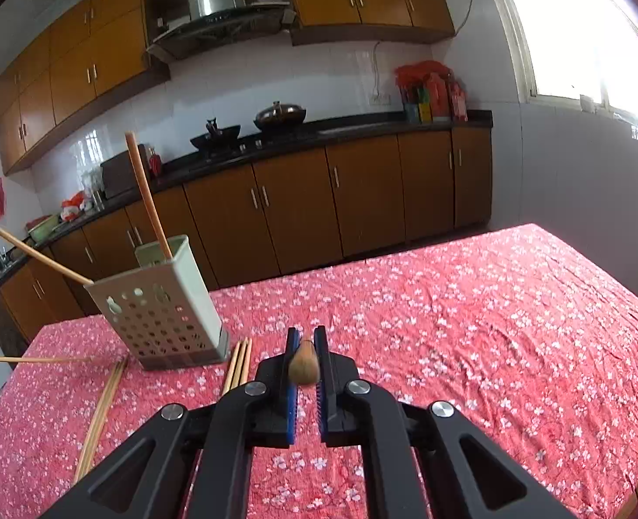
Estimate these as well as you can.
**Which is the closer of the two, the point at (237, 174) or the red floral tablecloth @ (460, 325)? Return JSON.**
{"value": "red floral tablecloth @ (460, 325)"}

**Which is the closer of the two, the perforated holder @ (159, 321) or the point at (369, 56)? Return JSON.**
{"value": "perforated holder @ (159, 321)"}

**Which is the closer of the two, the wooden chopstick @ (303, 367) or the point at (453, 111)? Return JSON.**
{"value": "wooden chopstick @ (303, 367)"}

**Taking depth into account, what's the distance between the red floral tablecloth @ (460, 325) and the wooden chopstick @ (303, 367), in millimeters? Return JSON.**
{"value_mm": 265}

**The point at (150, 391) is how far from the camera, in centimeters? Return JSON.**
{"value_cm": 24.7}

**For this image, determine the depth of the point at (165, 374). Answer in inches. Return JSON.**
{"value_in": 10.7}

